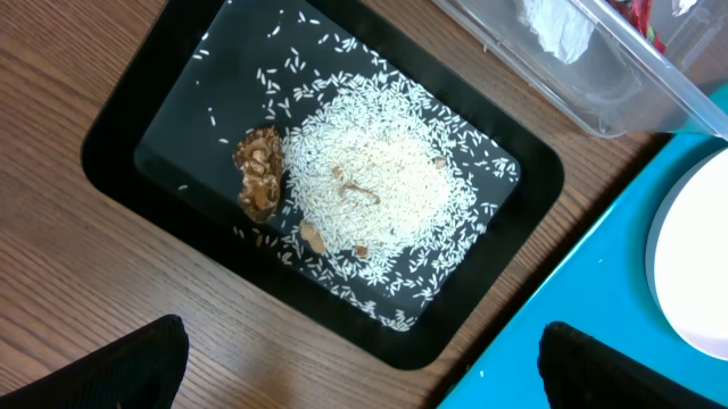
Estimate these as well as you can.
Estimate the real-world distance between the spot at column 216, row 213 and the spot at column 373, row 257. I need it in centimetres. roughly 12.1 cm
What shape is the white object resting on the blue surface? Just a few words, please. Round, partly cut off
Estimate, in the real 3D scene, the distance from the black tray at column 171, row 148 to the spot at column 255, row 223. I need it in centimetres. roughly 7.9 cm
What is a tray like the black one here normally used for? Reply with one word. Holding
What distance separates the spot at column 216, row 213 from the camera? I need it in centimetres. roughly 27.1 cm
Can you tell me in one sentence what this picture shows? A black tray holding a pile of white rice-like grains and a few brown pieces sits on a wood-grain surface, with a clear plastic container, a blue surface and a round white object at the right and dark gripper fingers at the bottom.
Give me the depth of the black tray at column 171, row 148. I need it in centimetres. roughly 26.0 cm
